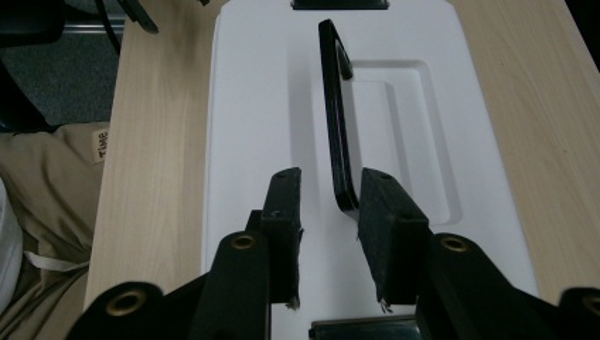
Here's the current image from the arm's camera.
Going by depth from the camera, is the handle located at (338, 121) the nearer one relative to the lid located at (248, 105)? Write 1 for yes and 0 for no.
1

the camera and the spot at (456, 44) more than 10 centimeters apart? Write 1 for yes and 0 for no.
1

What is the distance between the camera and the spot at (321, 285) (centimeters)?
15.5

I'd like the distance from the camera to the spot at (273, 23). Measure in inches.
8.3

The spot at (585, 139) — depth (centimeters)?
36.0

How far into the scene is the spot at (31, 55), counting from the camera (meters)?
1.104

